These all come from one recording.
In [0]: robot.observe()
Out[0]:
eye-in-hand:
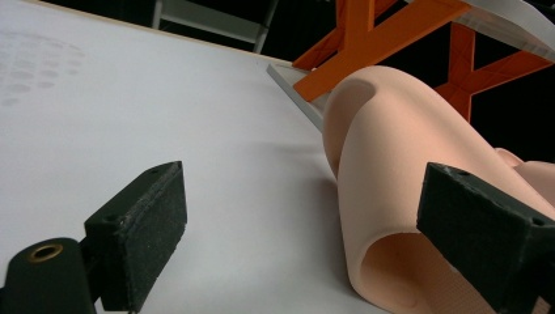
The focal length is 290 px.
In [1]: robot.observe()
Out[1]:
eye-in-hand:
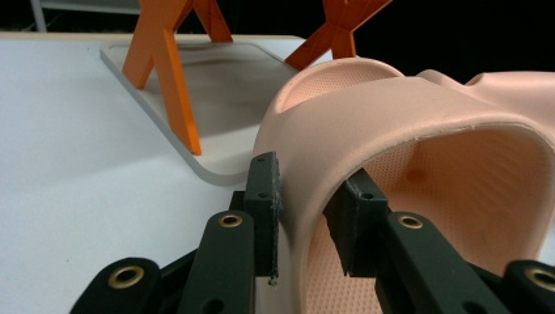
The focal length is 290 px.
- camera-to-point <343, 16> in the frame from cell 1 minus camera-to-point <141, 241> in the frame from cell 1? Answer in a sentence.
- Point <343, 16> in the frame from cell 1 is 183 millimeters farther back.
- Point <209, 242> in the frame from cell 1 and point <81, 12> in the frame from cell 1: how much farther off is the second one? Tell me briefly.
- Looks like 1808 millimeters.
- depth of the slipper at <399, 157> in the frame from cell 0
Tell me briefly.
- Looks like 143 millimeters.
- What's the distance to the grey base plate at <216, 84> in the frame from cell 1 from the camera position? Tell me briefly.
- Estimated at 326 millimeters.
